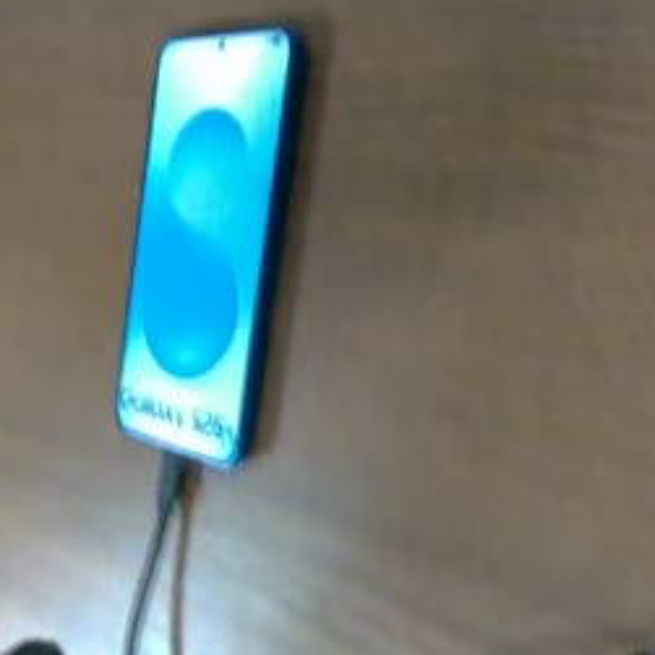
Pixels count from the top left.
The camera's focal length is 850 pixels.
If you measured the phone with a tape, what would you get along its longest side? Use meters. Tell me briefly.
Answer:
Roughly 0.159 m.
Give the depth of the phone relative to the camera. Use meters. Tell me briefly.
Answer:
0.311 m, roughly.
